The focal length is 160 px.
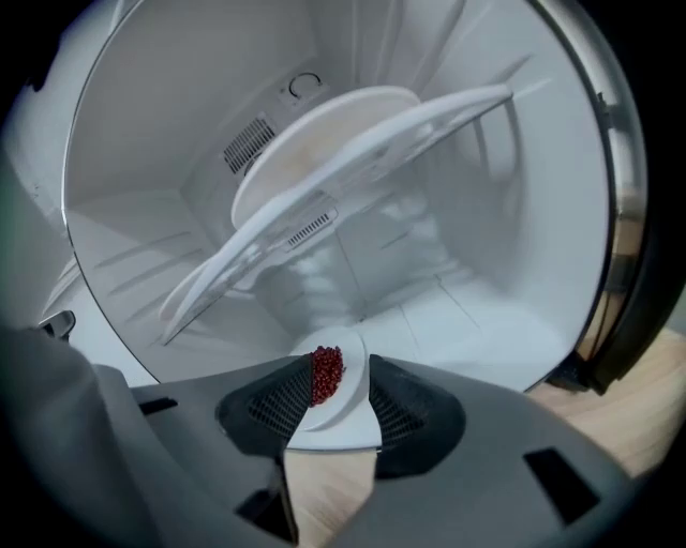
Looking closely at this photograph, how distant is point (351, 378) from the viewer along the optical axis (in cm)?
17.2

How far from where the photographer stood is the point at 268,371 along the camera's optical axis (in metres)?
0.074

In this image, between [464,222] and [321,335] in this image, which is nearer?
[464,222]

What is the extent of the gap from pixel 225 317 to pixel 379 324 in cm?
24.1

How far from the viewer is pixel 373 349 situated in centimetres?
19.2

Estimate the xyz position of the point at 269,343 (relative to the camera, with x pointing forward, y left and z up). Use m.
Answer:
(0.283, 0.138, -0.126)

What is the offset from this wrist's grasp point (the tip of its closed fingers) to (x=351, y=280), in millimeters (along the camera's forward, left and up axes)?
(158, -22, 47)

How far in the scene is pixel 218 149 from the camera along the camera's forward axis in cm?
18.1

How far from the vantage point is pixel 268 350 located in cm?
27.2

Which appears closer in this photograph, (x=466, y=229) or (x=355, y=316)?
(x=466, y=229)

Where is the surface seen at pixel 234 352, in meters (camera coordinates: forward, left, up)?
(0.210, 0.165, -0.116)

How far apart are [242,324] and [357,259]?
8.86 inches

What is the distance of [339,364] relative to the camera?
0.196 meters

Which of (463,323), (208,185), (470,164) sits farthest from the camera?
(208,185)

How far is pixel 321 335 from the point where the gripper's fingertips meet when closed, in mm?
179

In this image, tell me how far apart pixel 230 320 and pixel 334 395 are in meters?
0.198

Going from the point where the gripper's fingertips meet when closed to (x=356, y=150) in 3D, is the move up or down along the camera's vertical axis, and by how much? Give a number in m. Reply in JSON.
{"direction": "up", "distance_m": 0.101}

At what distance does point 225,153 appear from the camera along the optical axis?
0.185 m

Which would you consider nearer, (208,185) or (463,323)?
(463,323)

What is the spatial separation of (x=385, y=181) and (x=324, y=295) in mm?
204

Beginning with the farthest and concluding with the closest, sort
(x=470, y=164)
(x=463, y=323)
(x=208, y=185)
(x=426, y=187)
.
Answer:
(x=208, y=185) > (x=426, y=187) > (x=463, y=323) > (x=470, y=164)

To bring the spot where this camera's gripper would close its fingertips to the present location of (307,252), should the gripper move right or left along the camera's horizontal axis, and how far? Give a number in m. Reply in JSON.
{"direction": "left", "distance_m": 0.048}

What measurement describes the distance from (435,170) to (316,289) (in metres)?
0.239

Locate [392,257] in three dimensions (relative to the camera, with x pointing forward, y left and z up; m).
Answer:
(0.243, -0.079, 0.031)

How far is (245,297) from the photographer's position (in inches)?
11.07

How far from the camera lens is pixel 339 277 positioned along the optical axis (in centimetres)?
26.5

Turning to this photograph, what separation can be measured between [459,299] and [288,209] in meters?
0.203
